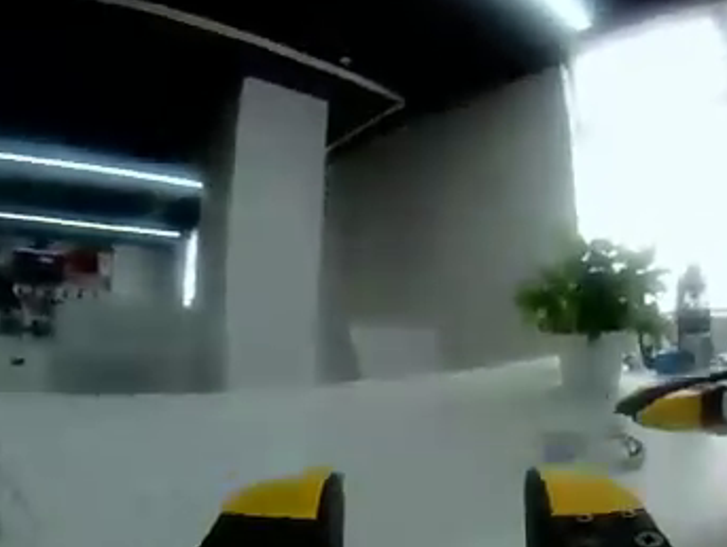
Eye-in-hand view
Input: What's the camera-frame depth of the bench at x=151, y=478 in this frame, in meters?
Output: roughly 0.381 m
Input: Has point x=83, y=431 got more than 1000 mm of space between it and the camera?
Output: no
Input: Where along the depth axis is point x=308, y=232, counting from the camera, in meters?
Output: roughly 3.094 m
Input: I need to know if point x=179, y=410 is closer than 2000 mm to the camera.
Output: yes
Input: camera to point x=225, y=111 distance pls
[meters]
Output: roughly 3.059 m
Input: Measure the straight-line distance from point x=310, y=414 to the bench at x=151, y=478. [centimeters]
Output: roughly 38.7 cm
